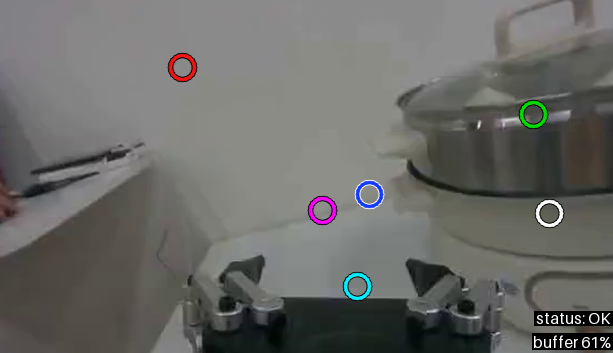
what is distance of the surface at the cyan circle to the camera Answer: around 481 mm
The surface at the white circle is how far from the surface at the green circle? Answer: around 78 mm
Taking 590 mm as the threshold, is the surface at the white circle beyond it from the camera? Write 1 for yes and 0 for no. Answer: 0
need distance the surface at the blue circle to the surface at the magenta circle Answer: around 99 mm
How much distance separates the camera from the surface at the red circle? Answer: around 657 mm
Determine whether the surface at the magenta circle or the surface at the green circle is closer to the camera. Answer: the surface at the green circle
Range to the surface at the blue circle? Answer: around 712 mm
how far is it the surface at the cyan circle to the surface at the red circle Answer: around 480 mm
